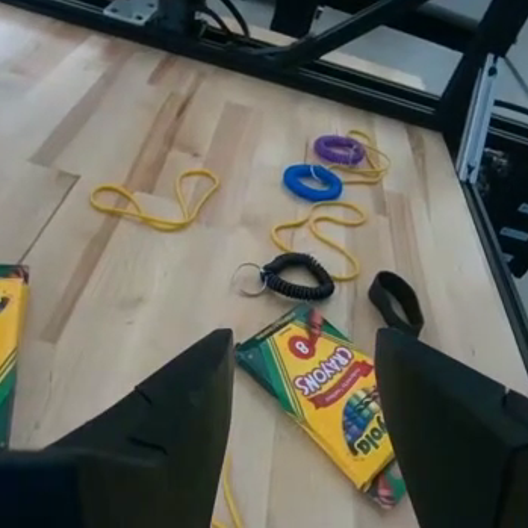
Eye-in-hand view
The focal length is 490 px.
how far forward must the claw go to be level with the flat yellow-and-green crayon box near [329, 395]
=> I'd say 14.5 centimetres.
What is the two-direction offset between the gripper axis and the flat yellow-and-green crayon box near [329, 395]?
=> Jog 2.7 centimetres right and 11.6 centimetres down.
